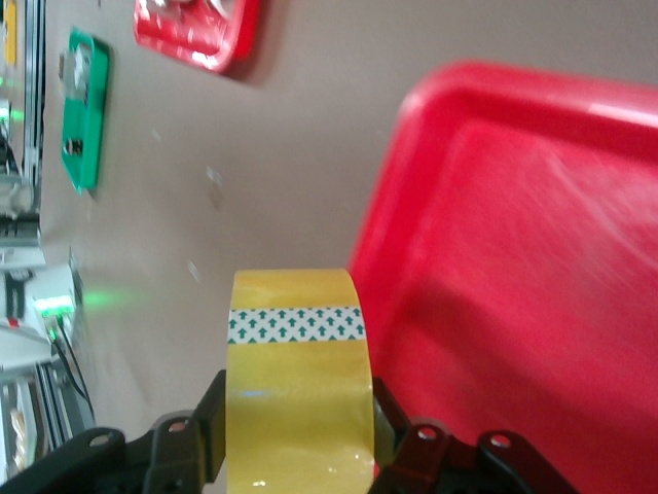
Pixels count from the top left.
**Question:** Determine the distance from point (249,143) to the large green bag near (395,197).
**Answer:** I'd need a view that shows the large green bag, and this one doesn't.

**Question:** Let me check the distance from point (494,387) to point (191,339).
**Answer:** About 0.415 meters, straight-line.

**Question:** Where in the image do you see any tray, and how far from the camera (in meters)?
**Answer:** (535,309), 0.208 meters

